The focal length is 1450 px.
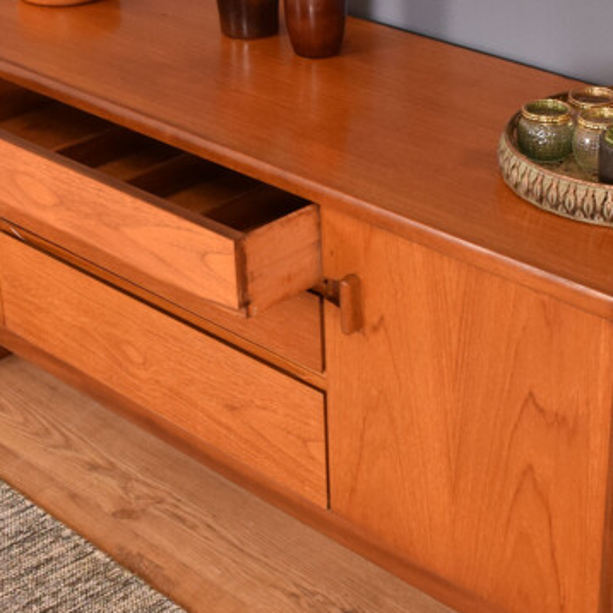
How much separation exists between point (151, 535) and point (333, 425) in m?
0.53

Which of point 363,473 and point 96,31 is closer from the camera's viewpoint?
point 363,473

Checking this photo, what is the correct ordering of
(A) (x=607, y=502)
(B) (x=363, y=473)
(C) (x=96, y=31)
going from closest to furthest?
(A) (x=607, y=502)
(B) (x=363, y=473)
(C) (x=96, y=31)

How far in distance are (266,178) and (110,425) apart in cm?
87

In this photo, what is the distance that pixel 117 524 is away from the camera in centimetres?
208

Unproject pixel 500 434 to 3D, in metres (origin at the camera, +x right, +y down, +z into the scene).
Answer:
(0.19, 0.13, 1.44)

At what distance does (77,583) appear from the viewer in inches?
77.9

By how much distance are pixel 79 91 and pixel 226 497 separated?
67 centimetres

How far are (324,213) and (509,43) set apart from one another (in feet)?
1.36

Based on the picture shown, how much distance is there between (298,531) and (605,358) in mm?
856

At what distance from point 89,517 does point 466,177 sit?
90cm

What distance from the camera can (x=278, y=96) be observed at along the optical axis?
1.68 meters

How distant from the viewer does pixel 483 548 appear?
1510mm

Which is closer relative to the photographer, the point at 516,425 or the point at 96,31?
the point at 516,425

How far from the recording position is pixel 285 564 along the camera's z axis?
199 centimetres

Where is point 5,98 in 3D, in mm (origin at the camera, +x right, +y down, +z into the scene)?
(-414, -287, 1991)

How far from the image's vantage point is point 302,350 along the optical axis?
1616mm

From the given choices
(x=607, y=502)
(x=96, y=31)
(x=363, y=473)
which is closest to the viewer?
(x=607, y=502)

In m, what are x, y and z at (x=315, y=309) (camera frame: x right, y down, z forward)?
(0.01, 0.00, 1.57)

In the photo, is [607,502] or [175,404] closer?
[607,502]

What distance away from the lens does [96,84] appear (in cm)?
175

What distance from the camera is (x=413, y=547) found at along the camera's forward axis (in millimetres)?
1600

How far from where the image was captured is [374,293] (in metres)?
1.49
